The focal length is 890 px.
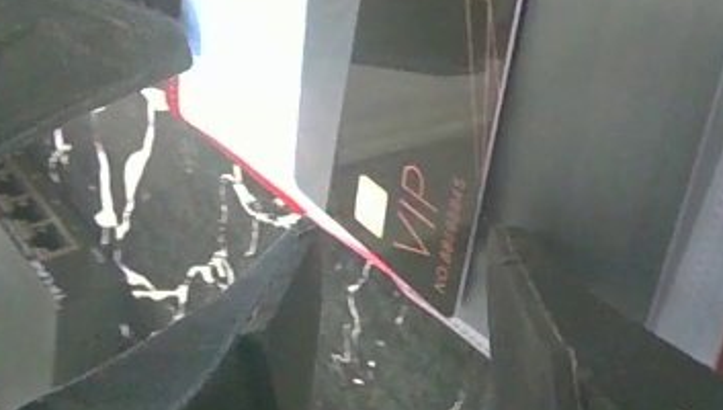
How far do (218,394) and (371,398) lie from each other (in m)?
0.142

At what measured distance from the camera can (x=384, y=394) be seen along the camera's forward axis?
0.707 ft

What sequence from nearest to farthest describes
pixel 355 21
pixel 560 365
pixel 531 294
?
1. pixel 560 365
2. pixel 531 294
3. pixel 355 21

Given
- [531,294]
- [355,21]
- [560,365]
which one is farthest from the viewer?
[355,21]

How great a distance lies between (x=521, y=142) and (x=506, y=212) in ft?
0.045

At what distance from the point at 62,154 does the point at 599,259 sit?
22.2 cm

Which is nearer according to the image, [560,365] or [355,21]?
[560,365]

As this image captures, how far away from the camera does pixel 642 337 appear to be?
3.70 inches

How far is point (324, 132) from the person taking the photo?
18.3cm

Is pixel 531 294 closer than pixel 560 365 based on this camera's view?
No

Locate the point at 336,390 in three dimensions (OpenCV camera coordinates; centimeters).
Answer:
(-0.6, 4.7, 23.1)

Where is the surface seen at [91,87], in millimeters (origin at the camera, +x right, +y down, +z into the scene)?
(-58, -26, 195)

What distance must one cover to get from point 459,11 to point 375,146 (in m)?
0.037

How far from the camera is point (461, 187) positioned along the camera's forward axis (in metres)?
0.160

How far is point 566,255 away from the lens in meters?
0.147

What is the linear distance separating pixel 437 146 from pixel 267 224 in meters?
0.080

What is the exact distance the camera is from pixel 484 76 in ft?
0.486

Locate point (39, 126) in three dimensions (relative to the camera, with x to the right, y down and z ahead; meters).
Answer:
(-0.068, -0.017, 0.193)

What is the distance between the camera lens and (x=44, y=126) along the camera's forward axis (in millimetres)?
194

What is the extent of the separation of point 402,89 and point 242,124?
5.4 centimetres

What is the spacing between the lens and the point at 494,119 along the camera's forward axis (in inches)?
5.87

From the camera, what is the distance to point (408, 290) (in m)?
0.196
